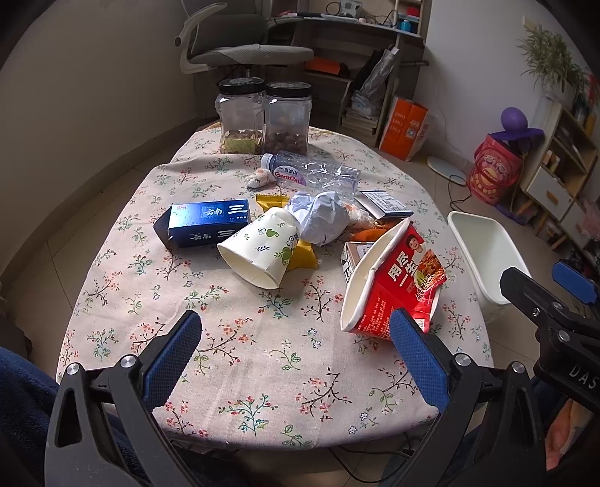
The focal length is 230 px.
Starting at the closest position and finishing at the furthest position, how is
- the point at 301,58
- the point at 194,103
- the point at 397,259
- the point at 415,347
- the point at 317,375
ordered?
the point at 415,347, the point at 317,375, the point at 397,259, the point at 301,58, the point at 194,103

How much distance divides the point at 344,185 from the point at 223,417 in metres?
0.377

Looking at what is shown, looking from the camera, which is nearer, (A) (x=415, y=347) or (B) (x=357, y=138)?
(A) (x=415, y=347)

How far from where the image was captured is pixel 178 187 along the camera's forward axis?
39.3cm

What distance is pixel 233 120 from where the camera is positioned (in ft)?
1.329

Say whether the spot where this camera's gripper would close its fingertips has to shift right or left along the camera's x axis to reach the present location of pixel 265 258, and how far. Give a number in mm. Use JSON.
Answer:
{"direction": "left", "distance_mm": 30}

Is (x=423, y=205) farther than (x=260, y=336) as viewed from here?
Yes

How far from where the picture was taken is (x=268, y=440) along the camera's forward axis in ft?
0.537

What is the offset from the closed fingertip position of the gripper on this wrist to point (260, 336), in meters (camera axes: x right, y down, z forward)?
(-0.037, 0.062, 0.106)

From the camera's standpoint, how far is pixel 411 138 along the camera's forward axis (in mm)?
1019

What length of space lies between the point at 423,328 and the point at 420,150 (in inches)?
56.88

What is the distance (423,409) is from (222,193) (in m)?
0.438

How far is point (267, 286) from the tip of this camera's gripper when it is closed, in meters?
0.131

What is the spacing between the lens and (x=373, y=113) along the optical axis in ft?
3.488

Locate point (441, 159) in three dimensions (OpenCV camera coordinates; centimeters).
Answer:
(95.3, -57.3, 119.9)

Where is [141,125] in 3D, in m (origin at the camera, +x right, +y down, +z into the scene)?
(-0.777, -0.621, 0.858)

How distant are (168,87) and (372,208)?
46.97 inches

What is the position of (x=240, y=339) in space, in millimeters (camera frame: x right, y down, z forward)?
(-59, 100, 231)

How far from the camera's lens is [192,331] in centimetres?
9.9

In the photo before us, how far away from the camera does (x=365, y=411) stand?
0.609 ft

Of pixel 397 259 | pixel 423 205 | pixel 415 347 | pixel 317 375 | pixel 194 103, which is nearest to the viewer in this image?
pixel 415 347

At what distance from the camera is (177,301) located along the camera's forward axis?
24.8 centimetres

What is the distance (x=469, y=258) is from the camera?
0.322 m

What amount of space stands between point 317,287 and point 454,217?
355 millimetres

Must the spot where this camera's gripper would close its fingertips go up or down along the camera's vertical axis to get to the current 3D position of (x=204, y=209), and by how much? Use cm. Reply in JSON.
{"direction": "up", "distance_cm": 8.4}

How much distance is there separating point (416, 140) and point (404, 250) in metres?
1.114

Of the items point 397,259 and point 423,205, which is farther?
point 423,205
